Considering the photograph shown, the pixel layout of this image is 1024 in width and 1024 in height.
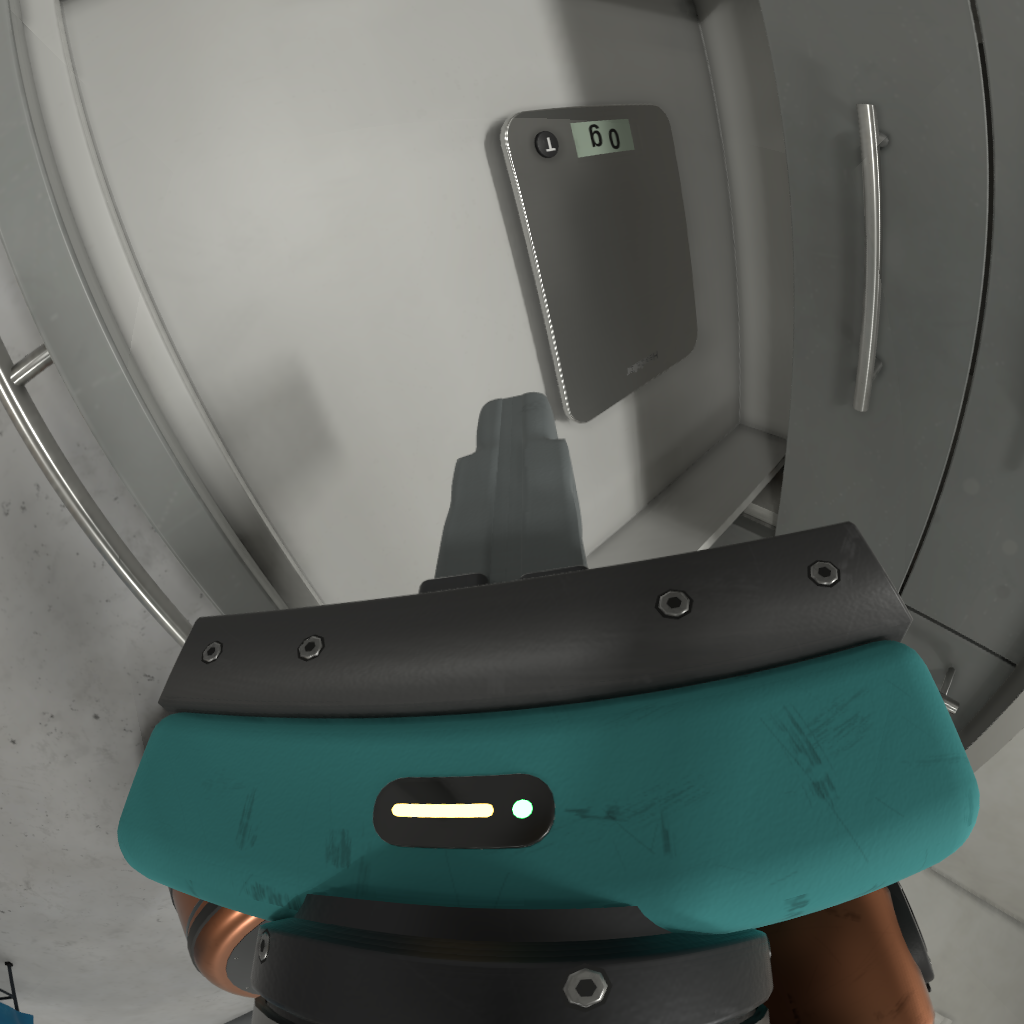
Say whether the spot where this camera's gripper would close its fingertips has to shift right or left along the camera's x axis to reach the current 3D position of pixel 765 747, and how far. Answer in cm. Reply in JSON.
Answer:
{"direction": "right", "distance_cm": 2.2}

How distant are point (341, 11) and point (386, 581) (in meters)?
0.345

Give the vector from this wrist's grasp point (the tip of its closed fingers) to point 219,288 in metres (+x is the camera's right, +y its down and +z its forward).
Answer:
(-0.139, -0.078, 0.041)

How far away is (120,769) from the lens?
656mm

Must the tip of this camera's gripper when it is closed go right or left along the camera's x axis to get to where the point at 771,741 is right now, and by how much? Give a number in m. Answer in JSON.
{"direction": "right", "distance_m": 0.023}

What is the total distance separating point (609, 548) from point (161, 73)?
1.548ft

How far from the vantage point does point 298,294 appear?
8.55 inches

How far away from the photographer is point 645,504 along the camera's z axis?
48.5 centimetres

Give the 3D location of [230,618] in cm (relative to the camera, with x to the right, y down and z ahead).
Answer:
(-4.8, 1.8, 7.6)

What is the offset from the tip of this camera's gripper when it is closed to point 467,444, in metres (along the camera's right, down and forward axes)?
(-0.031, -0.017, 0.170)

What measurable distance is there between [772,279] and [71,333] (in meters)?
0.531

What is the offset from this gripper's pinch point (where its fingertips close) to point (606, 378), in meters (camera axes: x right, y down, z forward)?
(0.067, -0.071, 0.203)

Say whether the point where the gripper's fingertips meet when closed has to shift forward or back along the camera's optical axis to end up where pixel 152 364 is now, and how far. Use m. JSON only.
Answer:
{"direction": "back", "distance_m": 0.023}

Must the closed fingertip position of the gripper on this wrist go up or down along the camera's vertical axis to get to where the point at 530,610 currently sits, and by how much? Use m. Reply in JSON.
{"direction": "down", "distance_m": 0.039}

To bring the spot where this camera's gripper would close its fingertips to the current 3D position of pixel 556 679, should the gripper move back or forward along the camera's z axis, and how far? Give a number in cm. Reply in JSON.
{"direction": "back", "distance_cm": 9.5}

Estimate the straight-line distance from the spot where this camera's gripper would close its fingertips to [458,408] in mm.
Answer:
164

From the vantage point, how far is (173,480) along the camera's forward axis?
12.1 centimetres

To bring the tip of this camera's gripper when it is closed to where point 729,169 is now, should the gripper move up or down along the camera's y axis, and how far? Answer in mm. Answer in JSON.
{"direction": "up", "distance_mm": 305}

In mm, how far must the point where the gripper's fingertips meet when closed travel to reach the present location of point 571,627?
99

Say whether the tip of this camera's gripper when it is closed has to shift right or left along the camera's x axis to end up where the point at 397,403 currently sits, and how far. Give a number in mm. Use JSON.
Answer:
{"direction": "left", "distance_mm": 68}
